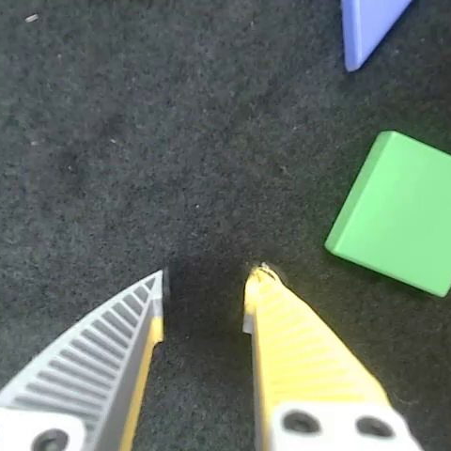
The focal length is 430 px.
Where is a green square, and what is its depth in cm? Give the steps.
Position in the image: (414, 214)
Endpoints: (388, 276), (442, 151)
Size in pixels = sqrt((442 - 388)^2 + (276 - 151)^2) = 136 px
Physical size: about 3.9 cm
Distance = focal length * physical size / size in pixels = 430 * 3.9 / 136 = 12.3 cm
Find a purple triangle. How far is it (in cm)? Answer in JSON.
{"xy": [373, 23], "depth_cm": 11.8}
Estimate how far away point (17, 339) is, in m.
0.151
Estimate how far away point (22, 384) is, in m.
0.087
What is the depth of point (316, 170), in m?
0.134
